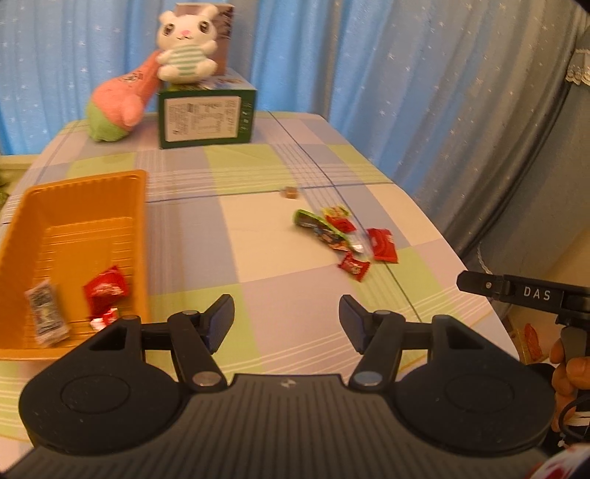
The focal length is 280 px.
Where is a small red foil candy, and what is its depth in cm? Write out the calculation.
Position in the image: (382, 240)
Opposite edges: (378, 228), (386, 261)
Apparent span = √((386 − 378)² + (261 − 228)²) = 34 px
Real span ≈ 5.3 cm
Distance from the camera = focal length × real span / apparent span = 280 × 5.3 / 34 = 43.6 cm
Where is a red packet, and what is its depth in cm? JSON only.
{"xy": [107, 288], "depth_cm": 24.8}
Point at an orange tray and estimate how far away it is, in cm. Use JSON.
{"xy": [70, 230], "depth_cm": 32.4}
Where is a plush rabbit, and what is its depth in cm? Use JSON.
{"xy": [185, 37], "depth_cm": 41.7}
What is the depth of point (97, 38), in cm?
55.5
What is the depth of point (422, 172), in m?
1.107
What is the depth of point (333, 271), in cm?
37.7
